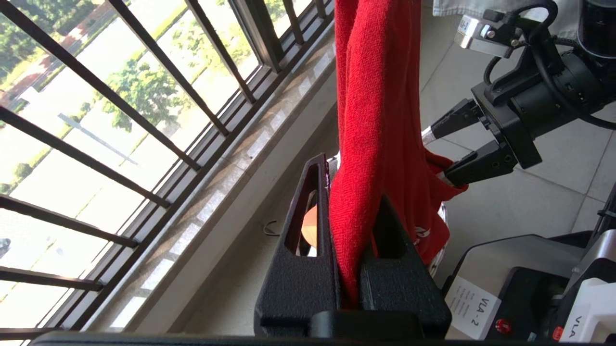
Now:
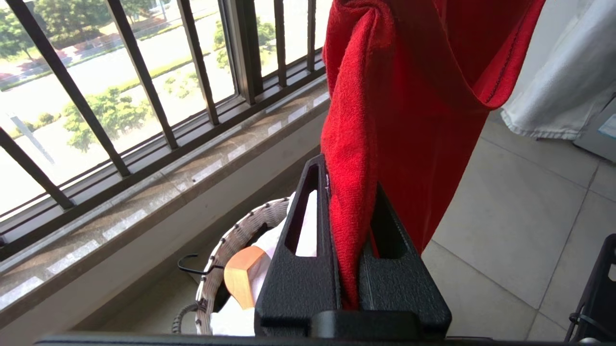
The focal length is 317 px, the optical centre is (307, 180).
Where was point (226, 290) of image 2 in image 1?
[307, 242]
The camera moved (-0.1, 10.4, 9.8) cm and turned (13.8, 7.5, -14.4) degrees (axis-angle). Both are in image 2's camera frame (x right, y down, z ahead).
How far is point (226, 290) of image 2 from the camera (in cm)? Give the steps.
In image 1: (307, 242)
Lens distortion: small
With the camera's turn undone = (307, 242) rotated by (-13.8, -7.5, 14.4) degrees = (237, 320)
Shift in y = 320 - 290 = 30 px
Pixels from centre = 320 - 180 = 140 px
Depth = (focal length * move down - pixels from centre * move ahead) / shift = (317 * 10.4 - 140 * 9.8) / 30 = (3296.8 - 1372) / 30 = 1924.8 / 30 = 64.2 cm
